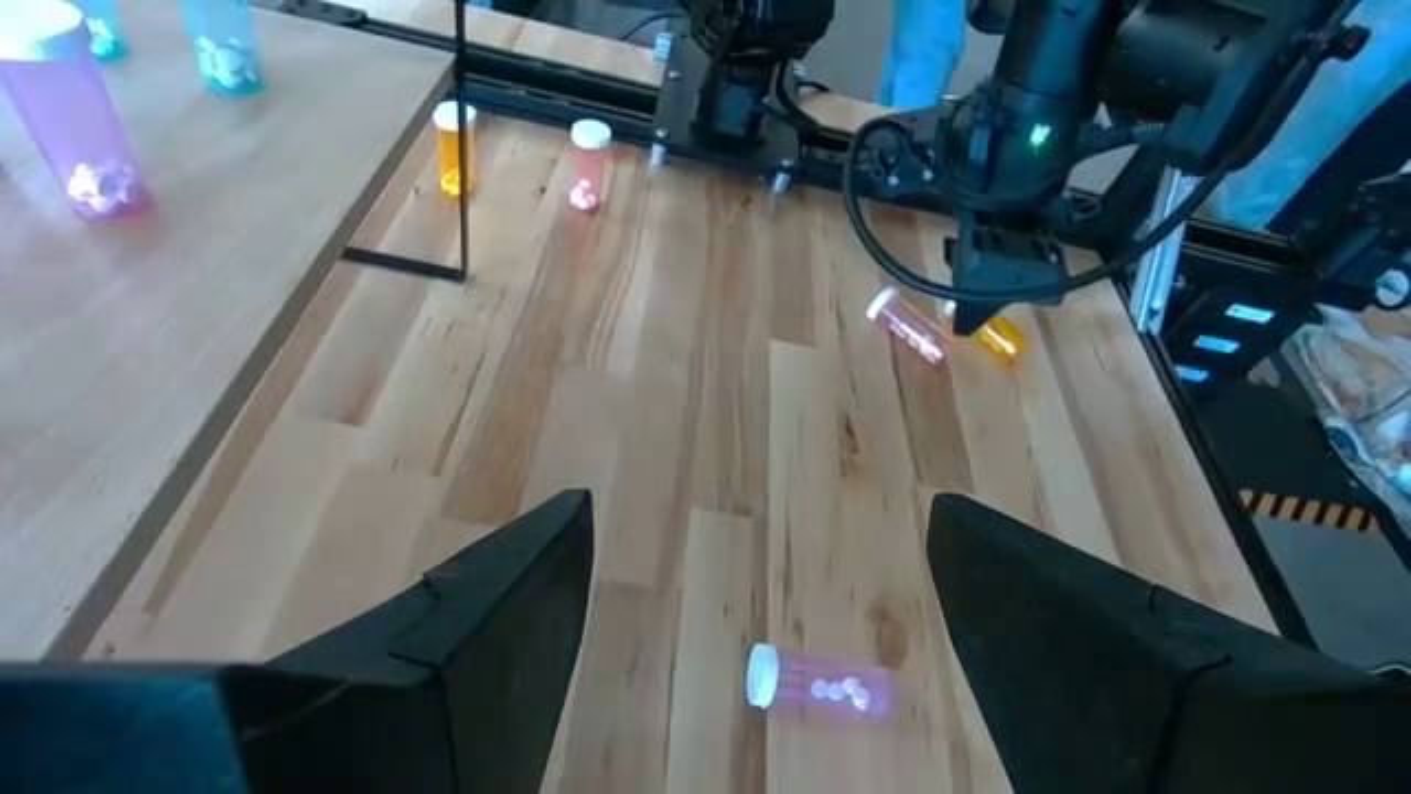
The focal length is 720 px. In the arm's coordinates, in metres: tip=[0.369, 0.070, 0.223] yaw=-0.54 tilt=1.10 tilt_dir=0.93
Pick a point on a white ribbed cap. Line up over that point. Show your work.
White ribbed cap: pixel (60, 34)
Going straight down, the gripper lands: below the image
Gap right in the image ≈ -0.192 m
Gap up in the image ≈ 0.149 m
Image right, in the arm's axes = (cos(yaw), sin(yaw)) = (cos(-0.54), sin(-0.54)) = (0.858, -0.514)
Image up, in the arm's axes = (-sin(yaw), cos(yaw)) = (0.514, 0.858)
Move = gap right * image right + gap up * image up = -0.192 * (0.858, -0.514) + 0.149 * (0.514, 0.858) = (-0.088, 0.227) m
Target = tip + move = (0.369, 0.070) + (-0.088, 0.227) = (0.281, 0.297) m
Distance to move = sqrt((-0.088)^2 + 0.227^2) = 0.243 m
Lined up before moving (within 0.02 m)? 0.243 >= 0.02, so no
